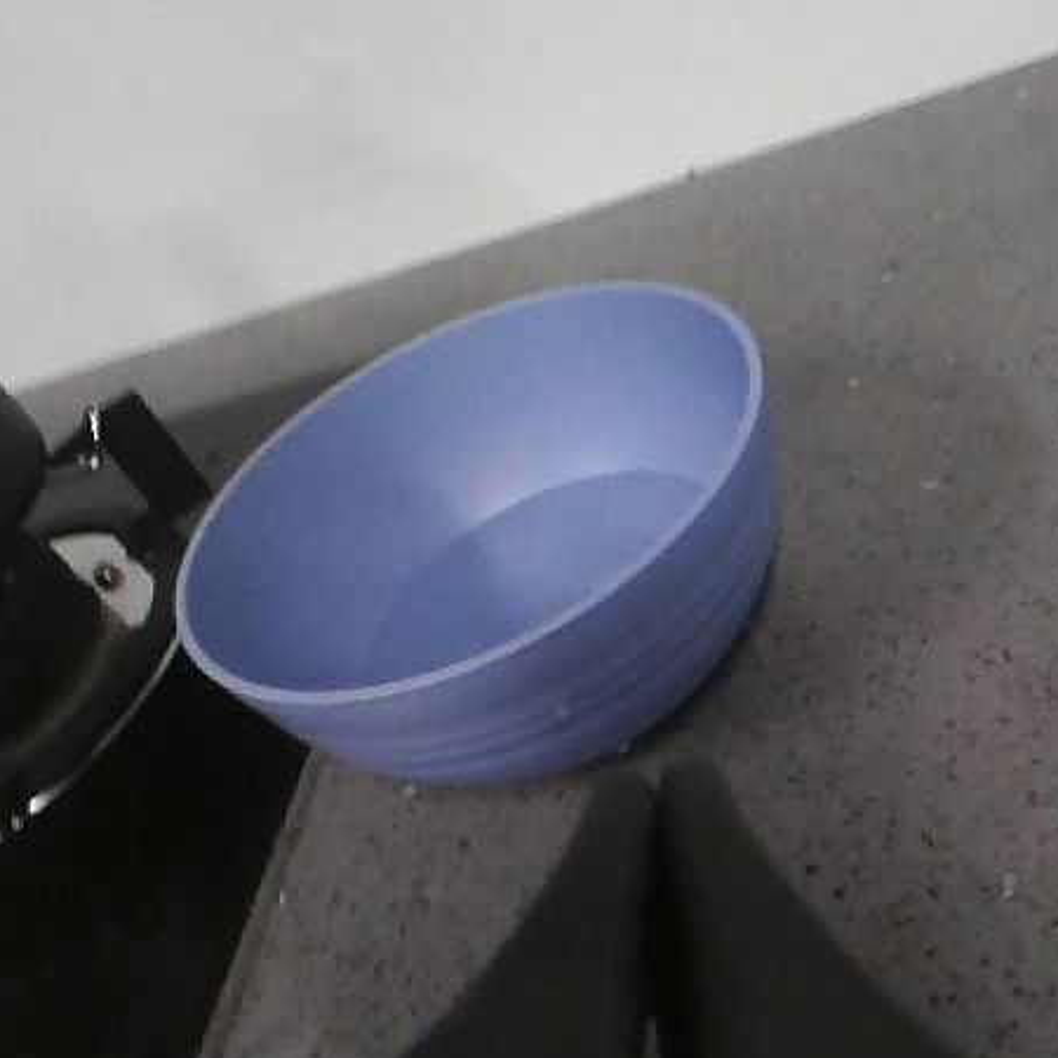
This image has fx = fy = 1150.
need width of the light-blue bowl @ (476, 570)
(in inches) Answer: Around 5 inches.
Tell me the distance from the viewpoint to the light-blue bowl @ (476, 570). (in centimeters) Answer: Around 34 centimeters.
